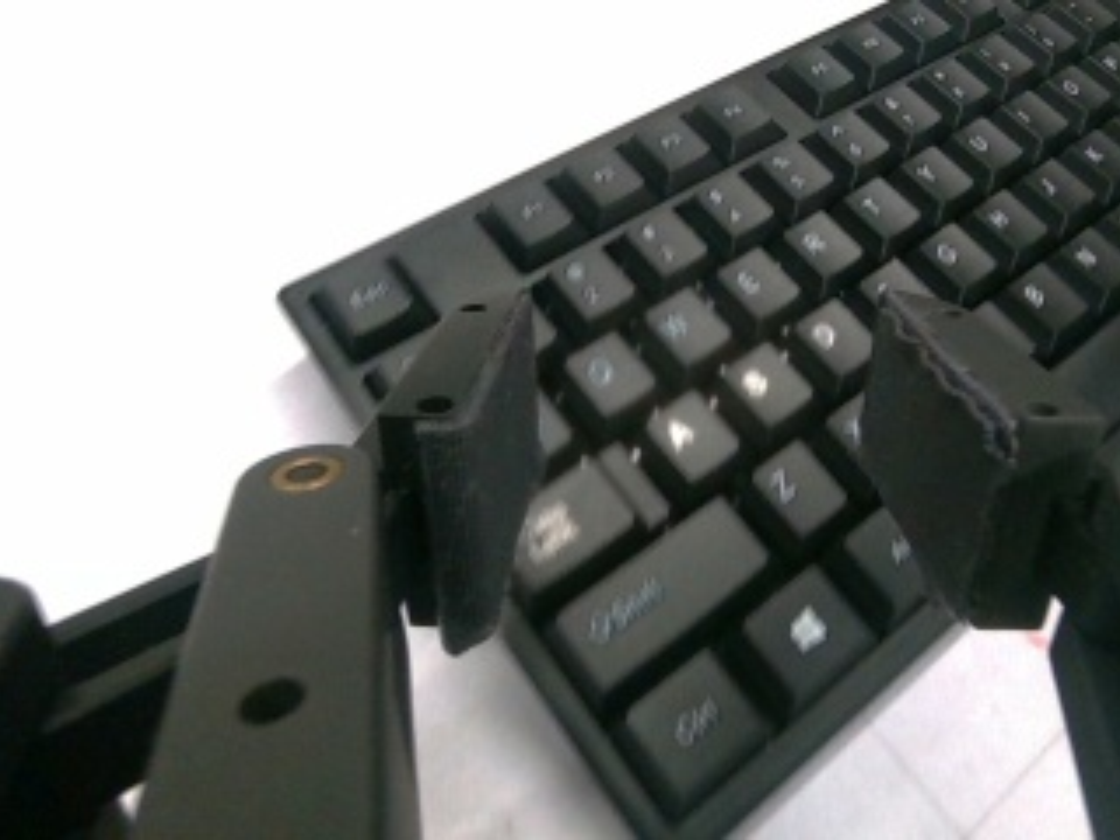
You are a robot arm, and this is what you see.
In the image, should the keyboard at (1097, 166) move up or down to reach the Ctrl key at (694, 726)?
down
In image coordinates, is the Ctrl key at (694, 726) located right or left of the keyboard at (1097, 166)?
left
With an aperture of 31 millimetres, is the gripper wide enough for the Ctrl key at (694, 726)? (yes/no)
Yes
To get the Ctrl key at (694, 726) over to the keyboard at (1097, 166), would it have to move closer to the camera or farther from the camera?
farther
